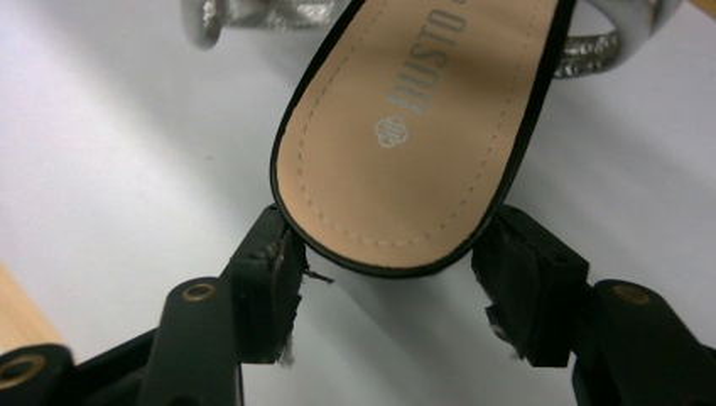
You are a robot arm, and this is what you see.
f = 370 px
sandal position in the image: (x=414, y=127)
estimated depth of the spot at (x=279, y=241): 7.9 centimeters
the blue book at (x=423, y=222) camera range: Blue book not visible
